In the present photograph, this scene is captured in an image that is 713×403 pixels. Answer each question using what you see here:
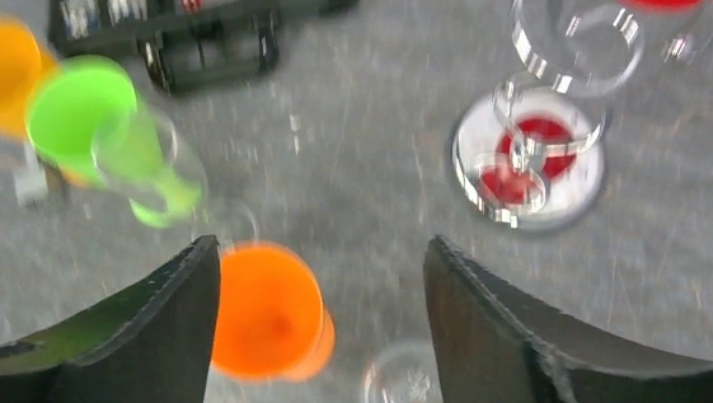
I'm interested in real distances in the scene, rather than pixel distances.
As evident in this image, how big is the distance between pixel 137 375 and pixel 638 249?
1.690ft

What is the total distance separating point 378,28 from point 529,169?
22.4 centimetres

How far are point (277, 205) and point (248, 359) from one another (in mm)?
205

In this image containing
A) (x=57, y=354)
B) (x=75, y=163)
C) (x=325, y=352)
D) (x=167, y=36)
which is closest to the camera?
(x=57, y=354)

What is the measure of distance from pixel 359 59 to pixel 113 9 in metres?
0.258

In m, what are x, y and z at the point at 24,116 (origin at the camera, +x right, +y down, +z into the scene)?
(-0.260, -0.067, 0.412)

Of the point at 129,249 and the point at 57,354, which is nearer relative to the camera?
the point at 57,354

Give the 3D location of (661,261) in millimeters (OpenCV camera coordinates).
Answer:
(273, 53, 506)

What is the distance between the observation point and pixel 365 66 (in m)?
0.581

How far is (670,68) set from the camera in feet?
1.865

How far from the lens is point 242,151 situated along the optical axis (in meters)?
0.555

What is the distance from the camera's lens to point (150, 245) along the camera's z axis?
1.726 feet

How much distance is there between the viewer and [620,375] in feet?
0.175

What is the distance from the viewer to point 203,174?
0.537m

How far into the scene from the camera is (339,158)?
21.61 inches

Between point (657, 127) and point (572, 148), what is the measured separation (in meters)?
0.101

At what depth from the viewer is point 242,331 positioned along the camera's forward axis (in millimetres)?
383

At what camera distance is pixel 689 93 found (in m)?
0.558

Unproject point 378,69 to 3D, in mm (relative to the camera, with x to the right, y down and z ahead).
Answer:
(22, -140, 579)

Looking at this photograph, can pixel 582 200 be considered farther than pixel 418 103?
No

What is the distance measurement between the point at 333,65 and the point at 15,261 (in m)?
0.378

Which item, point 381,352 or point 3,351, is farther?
point 381,352

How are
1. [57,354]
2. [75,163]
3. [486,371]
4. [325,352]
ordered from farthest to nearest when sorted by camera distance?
[325,352]
[75,163]
[486,371]
[57,354]
